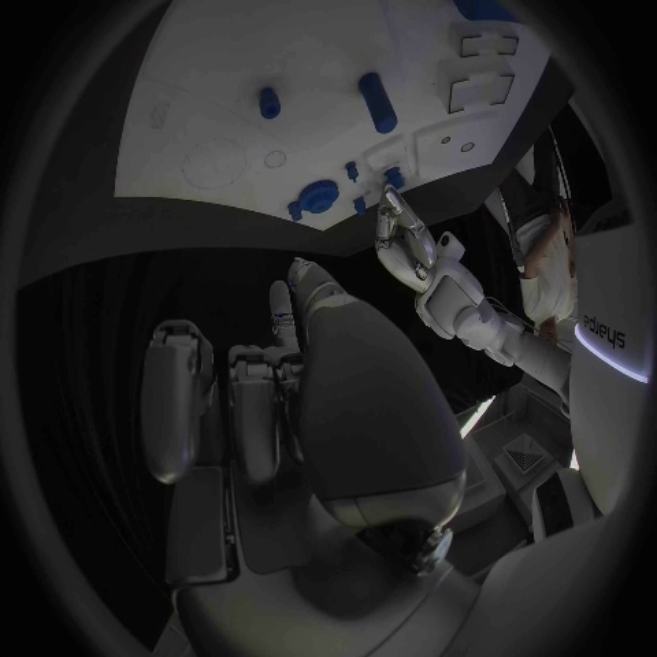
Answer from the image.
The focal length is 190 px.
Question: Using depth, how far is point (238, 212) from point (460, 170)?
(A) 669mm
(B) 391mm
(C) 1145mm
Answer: B

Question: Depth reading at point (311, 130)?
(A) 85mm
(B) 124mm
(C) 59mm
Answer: B

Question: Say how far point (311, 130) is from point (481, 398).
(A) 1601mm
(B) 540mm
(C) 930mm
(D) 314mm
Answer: A

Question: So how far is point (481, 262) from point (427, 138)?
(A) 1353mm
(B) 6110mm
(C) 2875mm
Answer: A

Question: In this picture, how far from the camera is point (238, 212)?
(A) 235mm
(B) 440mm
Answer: A

